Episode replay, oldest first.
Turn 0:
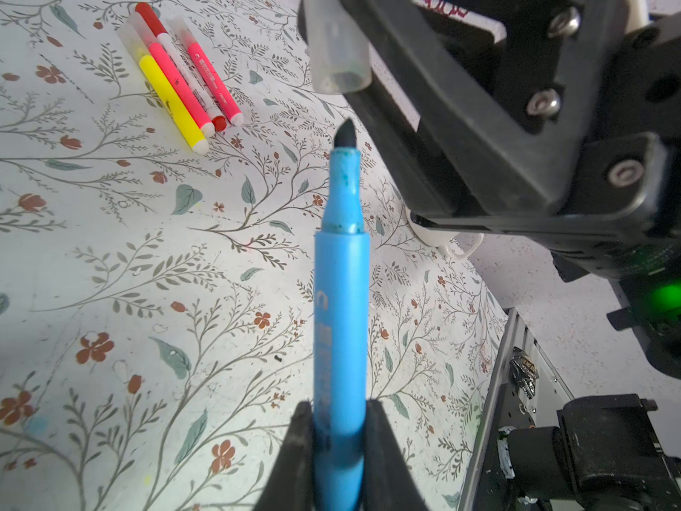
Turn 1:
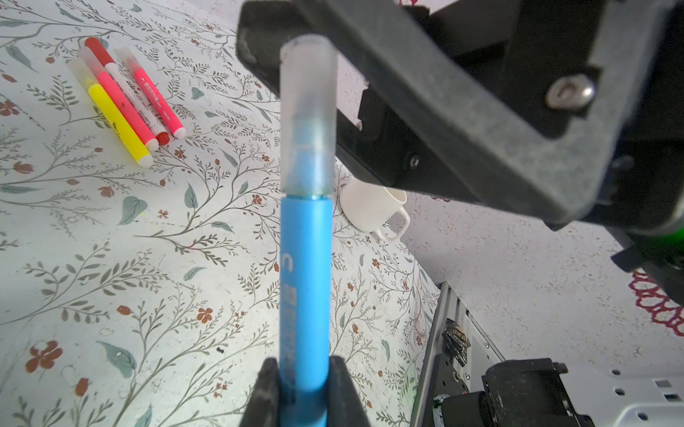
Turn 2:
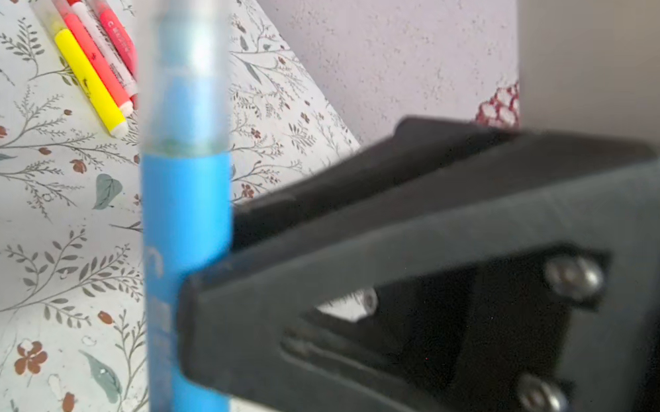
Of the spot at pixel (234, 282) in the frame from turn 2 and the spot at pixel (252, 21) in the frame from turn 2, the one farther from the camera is the spot at pixel (252, 21) in the frame from turn 2.
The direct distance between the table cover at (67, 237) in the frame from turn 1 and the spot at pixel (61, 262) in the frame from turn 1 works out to 0.8 inches.
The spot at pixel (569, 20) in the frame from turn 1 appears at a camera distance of 2.7 inches.
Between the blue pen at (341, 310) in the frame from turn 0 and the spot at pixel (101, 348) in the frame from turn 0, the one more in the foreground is the blue pen at (341, 310) in the frame from turn 0.
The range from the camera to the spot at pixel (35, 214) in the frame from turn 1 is 6.9 inches.
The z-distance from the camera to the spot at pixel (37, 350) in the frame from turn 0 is 5.9 inches.
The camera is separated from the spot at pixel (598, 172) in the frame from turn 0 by 2.9 inches.
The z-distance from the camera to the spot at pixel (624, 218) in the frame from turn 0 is 2.7 inches.
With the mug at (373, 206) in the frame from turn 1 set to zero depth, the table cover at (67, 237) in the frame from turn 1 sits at -11.3 inches.
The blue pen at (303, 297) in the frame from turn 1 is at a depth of 2.6 inches.
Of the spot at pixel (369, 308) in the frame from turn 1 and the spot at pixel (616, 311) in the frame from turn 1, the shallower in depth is the spot at pixel (369, 308) in the frame from turn 1.
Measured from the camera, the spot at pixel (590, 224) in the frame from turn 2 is 3.2 inches away.
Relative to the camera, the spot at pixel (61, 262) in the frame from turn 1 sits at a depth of 6.8 inches.
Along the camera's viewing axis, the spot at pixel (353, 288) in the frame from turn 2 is 2.9 inches out.
